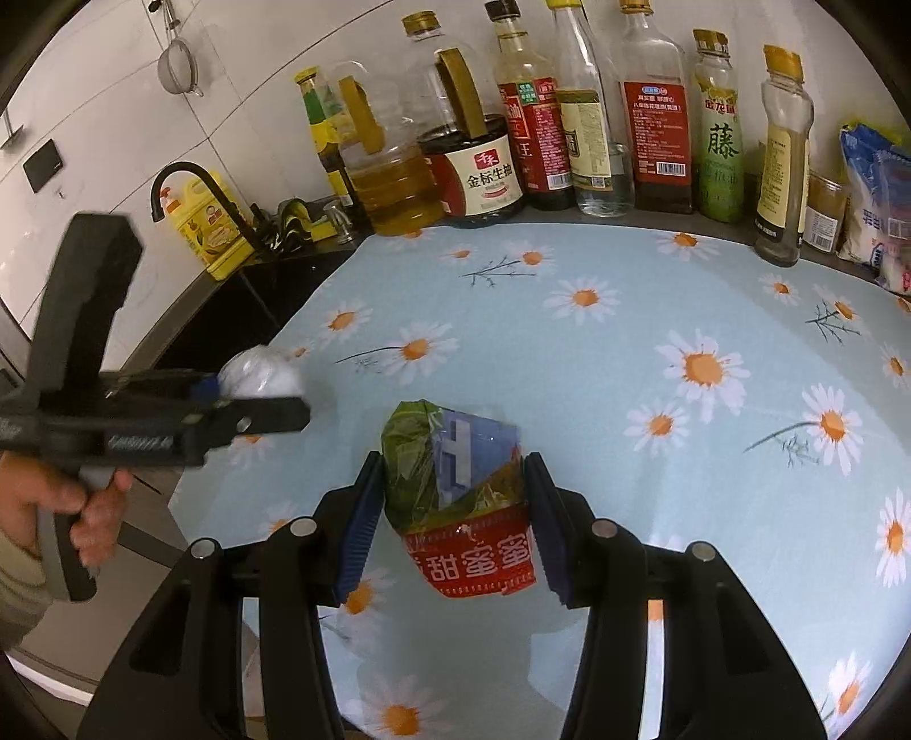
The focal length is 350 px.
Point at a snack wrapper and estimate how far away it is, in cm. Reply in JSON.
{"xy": [456, 507], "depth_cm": 9.9}
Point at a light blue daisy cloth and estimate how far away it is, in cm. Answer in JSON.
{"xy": [726, 399], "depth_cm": 15.6}
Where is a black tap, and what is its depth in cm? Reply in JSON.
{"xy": [248, 232], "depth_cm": 57.0}
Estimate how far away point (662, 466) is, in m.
0.150
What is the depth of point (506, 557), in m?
0.097
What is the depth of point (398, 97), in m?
0.296
